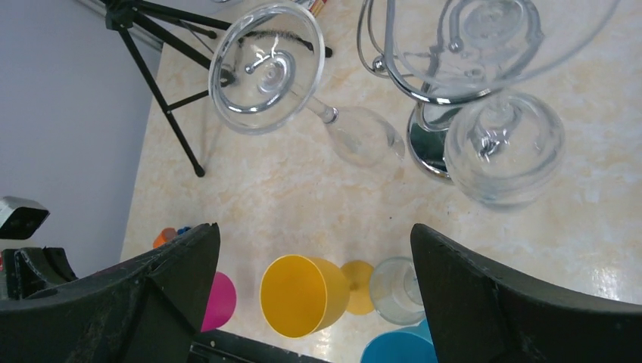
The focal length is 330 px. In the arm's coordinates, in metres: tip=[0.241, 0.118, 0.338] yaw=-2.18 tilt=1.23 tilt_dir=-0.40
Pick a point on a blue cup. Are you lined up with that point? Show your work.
Blue cup: pixel (404, 344)
Going straight down, the gripper lands at: (446, 266)
Error right in the image ≈ -0.019 m
Error up in the image ≈ -0.076 m
Image right, in the arm's axes = (cos(yaw), sin(yaw)) = (cos(-2.18), sin(-2.18)) = (-0.572, -0.820)
Image up, in the arm's axes = (-sin(yaw), cos(yaw)) = (0.820, -0.572)
Move = error right × image right + error up × image up = -0.019 × (-0.572, -0.820) + (-0.076) × (0.820, -0.572) = (-0.051, 0.059) m
Target = tip + move = (0.241, 0.118) + (-0.051, 0.059) = (0.190, 0.177) m
Length of the move = √((-0.051)² + 0.059²) = 0.078 m
Lined up (within 0.02 m)? 0.078 ≥ 0.02, so no
